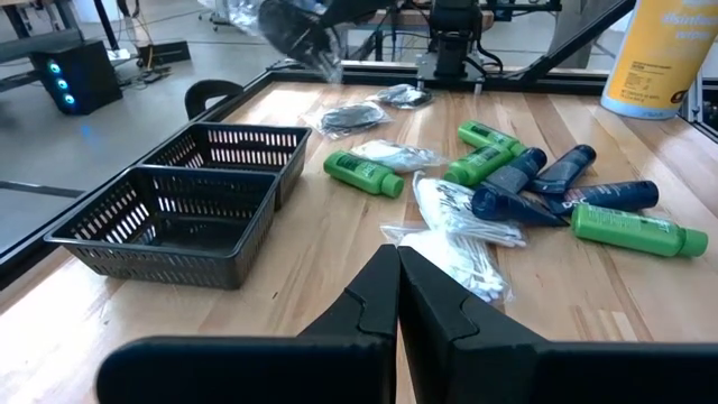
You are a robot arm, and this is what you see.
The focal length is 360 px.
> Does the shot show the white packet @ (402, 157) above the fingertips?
Yes.
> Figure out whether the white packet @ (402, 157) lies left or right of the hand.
Right.
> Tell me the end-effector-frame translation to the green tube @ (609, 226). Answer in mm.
Right by 217 mm / down by 76 mm / forward by 208 mm.
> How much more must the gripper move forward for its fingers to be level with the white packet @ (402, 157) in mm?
338 mm.
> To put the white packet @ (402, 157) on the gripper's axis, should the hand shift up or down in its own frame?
Down.
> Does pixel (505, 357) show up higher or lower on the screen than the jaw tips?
Lower.
